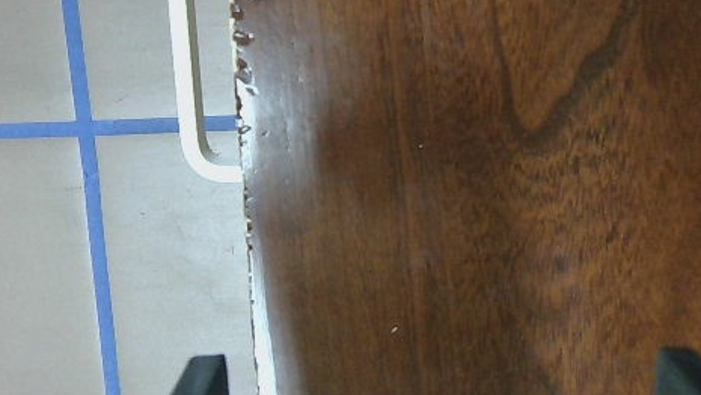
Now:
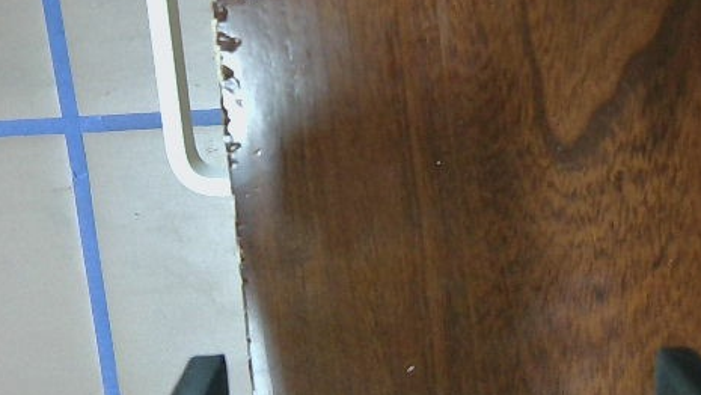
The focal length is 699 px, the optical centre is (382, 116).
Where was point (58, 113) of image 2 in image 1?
[72, 117]
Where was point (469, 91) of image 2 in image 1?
[448, 84]
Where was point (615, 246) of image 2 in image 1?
[573, 222]
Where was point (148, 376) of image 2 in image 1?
[148, 369]
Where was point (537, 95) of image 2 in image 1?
[506, 89]
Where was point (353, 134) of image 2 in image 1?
[348, 120]
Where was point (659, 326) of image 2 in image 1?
[612, 295]
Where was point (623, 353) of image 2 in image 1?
[581, 319]
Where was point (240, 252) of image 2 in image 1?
[247, 222]
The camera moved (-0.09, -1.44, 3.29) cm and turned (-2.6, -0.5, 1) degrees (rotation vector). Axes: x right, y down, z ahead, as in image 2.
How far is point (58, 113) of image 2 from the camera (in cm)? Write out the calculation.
Match in image 1: (72, 117)
Lens distortion: small
Without the rotation = (72, 117) rotated by (2.6, 0.5, -1) degrees = (79, 91)
Disparity in y = 91 - 113 = -22 px
Pixels from centre = 91 - 116 = -25 px
Depth = (focal length * move down - pixels from centre * move ahead) / disparity = (699 * (-1.44) - (-25) * 3.29) / (-22) = (-1006.56 - (-82.25)) / (-22) = -924.31 / (-22) = 42.0 cm
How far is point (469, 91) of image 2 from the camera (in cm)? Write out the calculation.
Match in image 1: (448, 84)
Lens distortion: small
Without the rotation = (448, 84) rotated by (2.6, 0.5, -1) degrees = (454, 51)
Disparity in y = 51 - 91 = -40 px
Pixels from centre = 51 - 116 = -65 px
Depth = (focal length * move down - pixels from centre * move ahead) / disparity = (699 * (-1.44) - (-65) * 3.29) / (-40) = (-1006.56 - (-213.85)) / (-40) = -792.71 / (-40) = 19.8 cm
